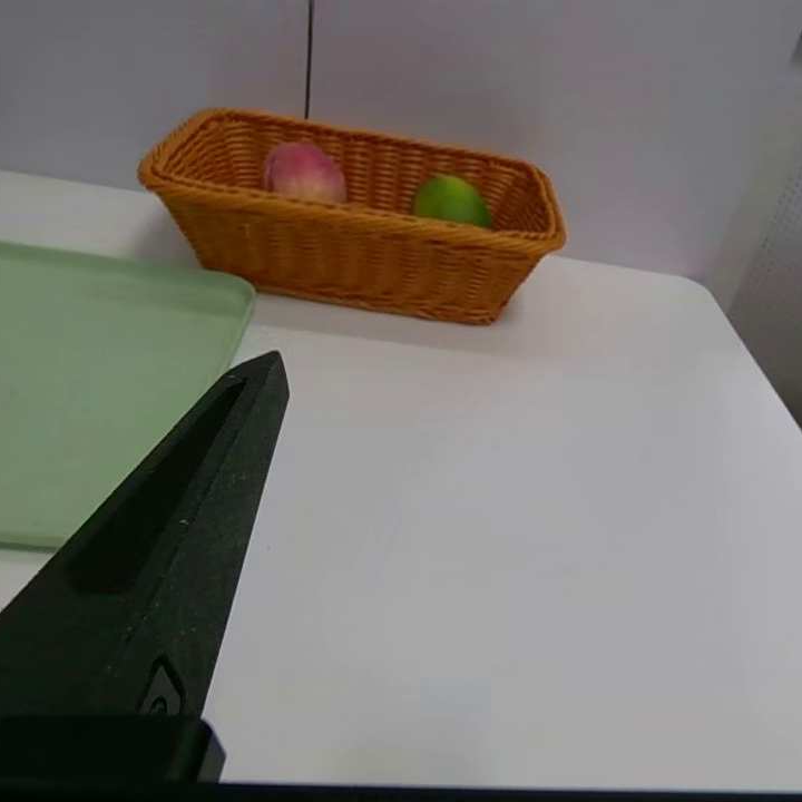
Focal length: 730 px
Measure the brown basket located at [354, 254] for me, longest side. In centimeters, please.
26.5
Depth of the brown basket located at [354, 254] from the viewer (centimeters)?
50.8
